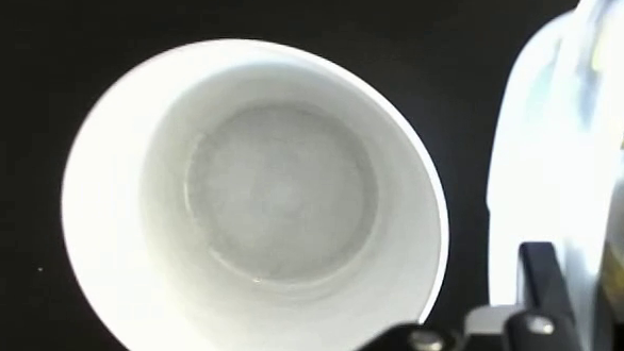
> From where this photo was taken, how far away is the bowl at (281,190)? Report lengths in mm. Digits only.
403
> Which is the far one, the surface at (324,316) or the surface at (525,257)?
surface at (324,316)
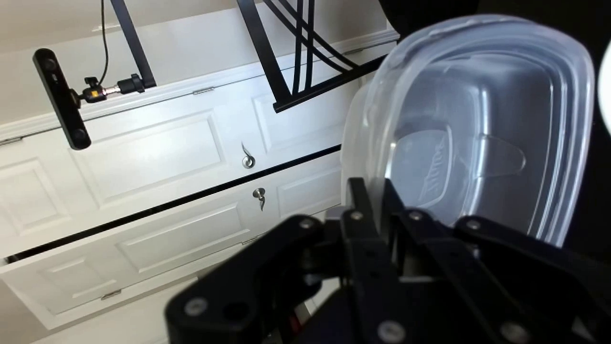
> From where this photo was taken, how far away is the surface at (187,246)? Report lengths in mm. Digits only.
1662
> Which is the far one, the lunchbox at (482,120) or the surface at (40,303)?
surface at (40,303)
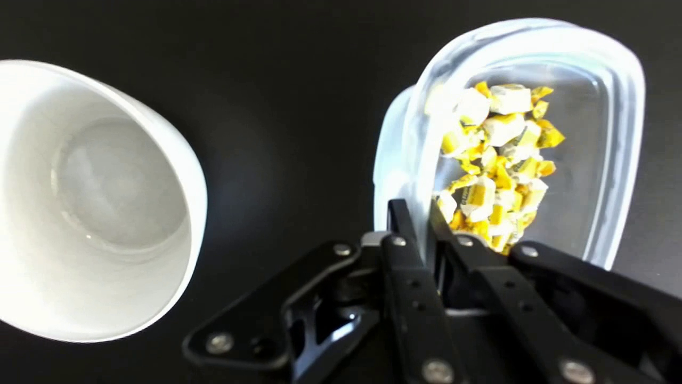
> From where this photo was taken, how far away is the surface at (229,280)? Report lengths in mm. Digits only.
304
